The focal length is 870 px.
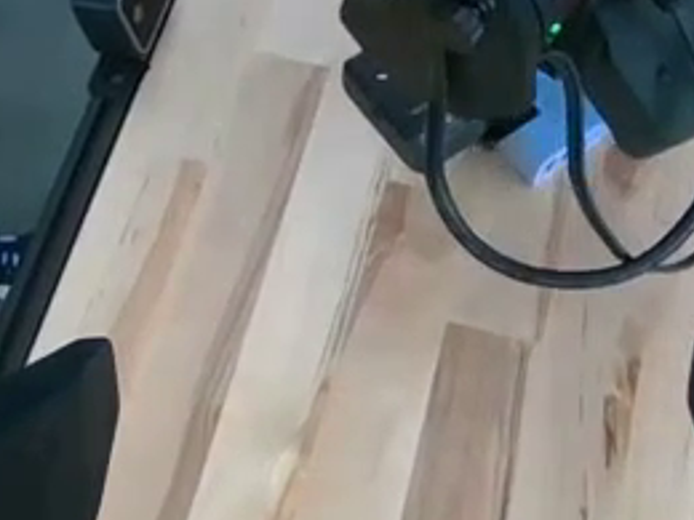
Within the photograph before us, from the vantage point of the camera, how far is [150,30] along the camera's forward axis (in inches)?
17.39

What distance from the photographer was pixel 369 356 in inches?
15.59

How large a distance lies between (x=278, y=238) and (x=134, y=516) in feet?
0.461

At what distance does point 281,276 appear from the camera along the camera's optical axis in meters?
0.410

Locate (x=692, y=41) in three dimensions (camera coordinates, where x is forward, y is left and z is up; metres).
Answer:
(0.297, -0.120, 0.076)

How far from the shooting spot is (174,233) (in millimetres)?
419

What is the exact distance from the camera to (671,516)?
0.368m

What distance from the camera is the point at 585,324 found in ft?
1.307

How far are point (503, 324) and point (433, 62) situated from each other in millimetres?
180

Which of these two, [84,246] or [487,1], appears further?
[84,246]

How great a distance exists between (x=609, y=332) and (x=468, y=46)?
0.207 meters

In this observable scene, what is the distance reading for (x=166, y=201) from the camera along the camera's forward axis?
425mm

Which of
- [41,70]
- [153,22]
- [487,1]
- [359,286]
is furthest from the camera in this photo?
[41,70]

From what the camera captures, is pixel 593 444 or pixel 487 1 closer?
pixel 487 1

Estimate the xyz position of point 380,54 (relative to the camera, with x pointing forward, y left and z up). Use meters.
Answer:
(0.262, -0.010, 0.063)

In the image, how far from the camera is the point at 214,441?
1.261 feet

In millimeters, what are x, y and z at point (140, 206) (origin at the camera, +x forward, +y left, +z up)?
(424, 102, 27)

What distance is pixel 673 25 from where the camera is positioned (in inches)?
11.66

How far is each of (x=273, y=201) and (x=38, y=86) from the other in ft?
3.734

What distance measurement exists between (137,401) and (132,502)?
0.044 metres

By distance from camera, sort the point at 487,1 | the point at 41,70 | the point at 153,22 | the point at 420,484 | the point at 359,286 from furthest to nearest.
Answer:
the point at 41,70
the point at 153,22
the point at 359,286
the point at 420,484
the point at 487,1

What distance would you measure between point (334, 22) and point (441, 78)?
223mm
